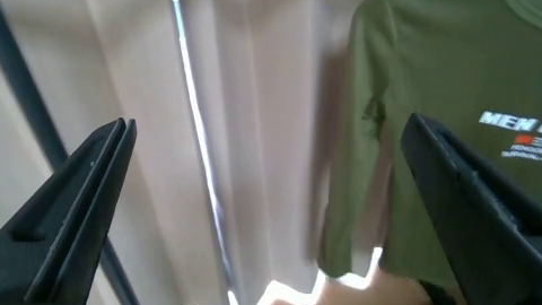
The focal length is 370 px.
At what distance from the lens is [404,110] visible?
1.692 ft

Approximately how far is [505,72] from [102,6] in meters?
0.498

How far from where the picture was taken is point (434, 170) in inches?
5.73

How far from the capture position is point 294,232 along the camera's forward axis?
2.924 feet

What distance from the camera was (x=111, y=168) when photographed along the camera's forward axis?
129mm

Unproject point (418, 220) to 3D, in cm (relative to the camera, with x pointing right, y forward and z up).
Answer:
(23.3, 61.0, -10.8)

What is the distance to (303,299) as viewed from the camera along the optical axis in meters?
1.074

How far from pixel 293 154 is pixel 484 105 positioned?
0.357 m

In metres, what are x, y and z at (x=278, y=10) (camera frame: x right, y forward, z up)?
(0.011, 0.556, 0.214)

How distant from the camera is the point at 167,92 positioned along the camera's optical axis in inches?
21.92

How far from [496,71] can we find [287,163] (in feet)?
1.348

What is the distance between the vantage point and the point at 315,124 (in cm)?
67.6

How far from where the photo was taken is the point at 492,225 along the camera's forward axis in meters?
0.114

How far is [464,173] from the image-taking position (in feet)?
0.424

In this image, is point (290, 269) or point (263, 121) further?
point (290, 269)

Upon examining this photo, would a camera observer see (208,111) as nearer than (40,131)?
No

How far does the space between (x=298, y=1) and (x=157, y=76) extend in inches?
9.24

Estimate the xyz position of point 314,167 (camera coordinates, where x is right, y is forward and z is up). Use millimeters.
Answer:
(84, 737, -29)

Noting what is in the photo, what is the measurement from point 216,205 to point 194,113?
0.733 feet

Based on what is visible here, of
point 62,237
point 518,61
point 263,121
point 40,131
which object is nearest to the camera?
point 62,237

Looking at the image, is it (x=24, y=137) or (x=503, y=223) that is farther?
(x=24, y=137)

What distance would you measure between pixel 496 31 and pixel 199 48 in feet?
1.159

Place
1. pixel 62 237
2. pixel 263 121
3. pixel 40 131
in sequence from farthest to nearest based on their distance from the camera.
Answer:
pixel 263 121
pixel 40 131
pixel 62 237
